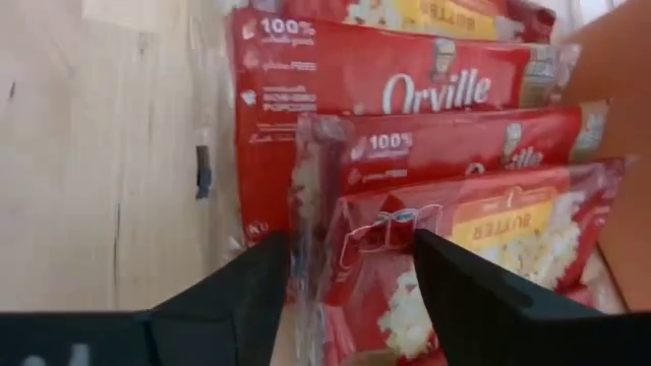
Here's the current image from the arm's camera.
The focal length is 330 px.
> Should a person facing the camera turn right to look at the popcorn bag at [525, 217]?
no
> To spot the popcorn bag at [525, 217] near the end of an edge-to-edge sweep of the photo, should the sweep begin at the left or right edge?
left
